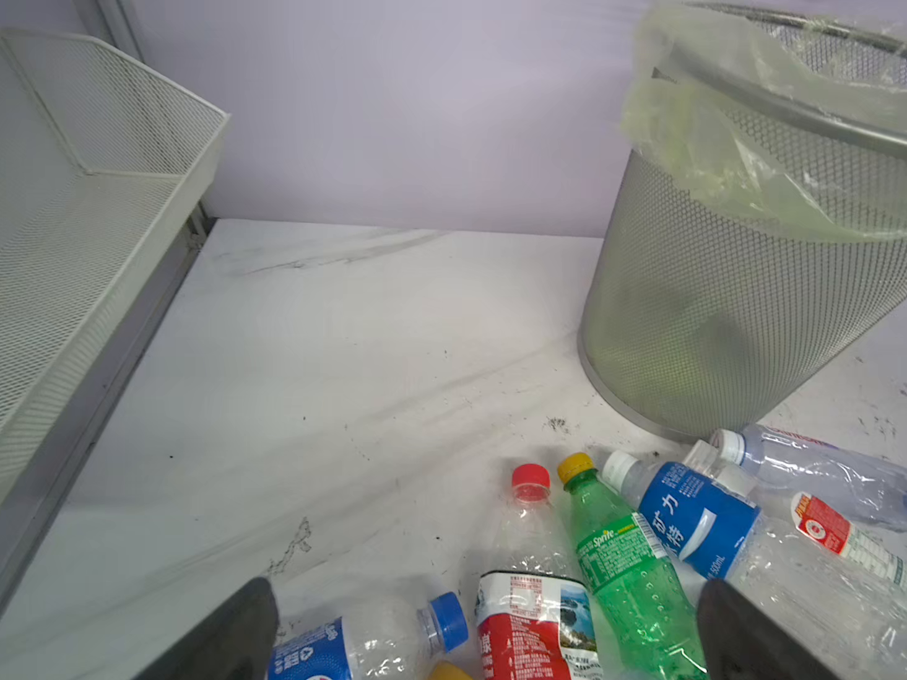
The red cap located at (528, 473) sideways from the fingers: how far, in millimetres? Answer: 34 millimetres right
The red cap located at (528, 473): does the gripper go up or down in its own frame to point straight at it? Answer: Down
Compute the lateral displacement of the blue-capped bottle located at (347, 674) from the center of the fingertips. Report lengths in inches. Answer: 3.2 inches left
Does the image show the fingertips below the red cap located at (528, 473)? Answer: Yep
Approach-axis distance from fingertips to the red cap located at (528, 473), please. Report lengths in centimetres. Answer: 20.9 centimetres
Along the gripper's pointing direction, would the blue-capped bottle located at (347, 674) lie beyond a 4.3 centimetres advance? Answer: Yep
